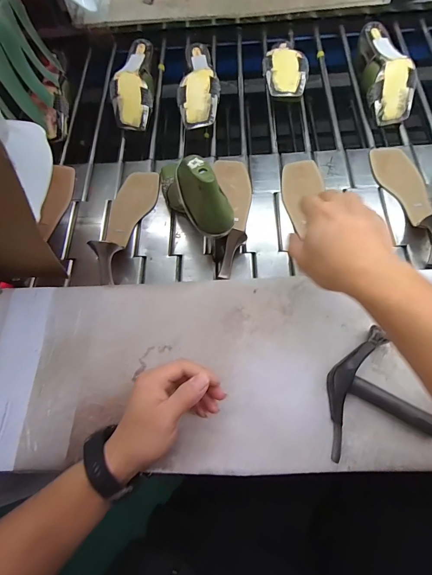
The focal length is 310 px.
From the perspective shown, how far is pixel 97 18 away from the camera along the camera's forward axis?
2.376ft

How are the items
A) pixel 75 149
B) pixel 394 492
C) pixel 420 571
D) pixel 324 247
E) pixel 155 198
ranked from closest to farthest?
pixel 324 247
pixel 420 571
pixel 394 492
pixel 155 198
pixel 75 149

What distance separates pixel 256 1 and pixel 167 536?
1128 mm

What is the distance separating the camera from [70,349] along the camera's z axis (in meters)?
0.433

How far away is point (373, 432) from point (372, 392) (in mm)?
49

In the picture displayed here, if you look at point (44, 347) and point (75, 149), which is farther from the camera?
point (75, 149)

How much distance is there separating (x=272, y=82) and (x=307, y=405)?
582mm

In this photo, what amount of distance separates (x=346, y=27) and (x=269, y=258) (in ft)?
2.202

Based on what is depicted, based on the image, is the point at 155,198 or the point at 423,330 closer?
the point at 423,330

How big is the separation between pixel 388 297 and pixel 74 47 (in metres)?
0.866

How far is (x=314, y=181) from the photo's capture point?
1.898ft

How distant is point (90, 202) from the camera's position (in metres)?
0.606

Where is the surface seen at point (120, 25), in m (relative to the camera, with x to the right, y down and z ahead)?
(-0.234, -0.645, 0.756)

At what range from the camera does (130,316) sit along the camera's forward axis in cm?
44.4

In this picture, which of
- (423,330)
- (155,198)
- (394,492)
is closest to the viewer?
(423,330)

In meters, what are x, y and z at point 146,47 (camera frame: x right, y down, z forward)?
(-0.154, -0.533, 0.681)

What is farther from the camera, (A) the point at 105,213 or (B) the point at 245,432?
(A) the point at 105,213

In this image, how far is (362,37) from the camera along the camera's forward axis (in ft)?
2.127

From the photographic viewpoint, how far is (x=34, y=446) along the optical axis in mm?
396

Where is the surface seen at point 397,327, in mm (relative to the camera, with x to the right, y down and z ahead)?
(150, 33, 253)

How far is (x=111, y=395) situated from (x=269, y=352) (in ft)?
0.716

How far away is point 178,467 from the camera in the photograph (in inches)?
14.62

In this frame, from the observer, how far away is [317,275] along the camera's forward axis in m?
0.326
